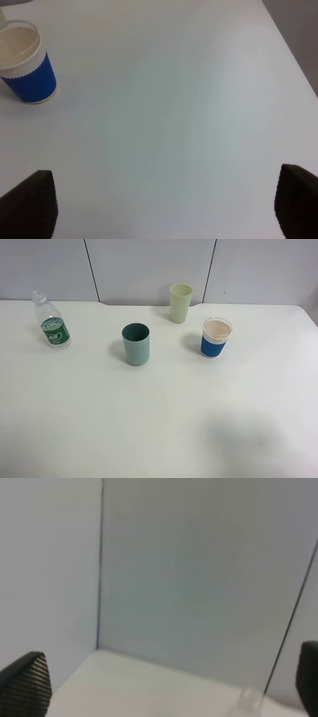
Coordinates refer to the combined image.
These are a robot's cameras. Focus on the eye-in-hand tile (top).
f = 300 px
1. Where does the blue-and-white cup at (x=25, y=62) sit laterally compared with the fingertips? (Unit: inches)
6.6 inches left, approximately.
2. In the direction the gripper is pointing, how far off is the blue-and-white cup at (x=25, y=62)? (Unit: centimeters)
Approx. 27.5 centimeters.
